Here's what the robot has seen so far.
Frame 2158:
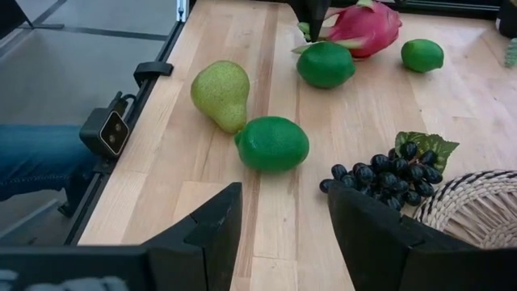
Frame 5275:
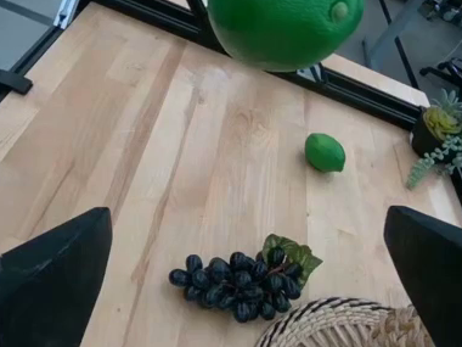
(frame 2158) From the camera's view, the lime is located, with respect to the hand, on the right.
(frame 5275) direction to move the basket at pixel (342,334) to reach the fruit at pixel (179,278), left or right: left
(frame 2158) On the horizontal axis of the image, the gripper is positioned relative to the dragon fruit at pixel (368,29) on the left.
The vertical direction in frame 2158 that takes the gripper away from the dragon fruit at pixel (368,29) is down.
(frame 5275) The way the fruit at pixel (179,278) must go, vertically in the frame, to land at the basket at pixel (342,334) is down.
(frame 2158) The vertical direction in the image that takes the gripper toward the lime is up.
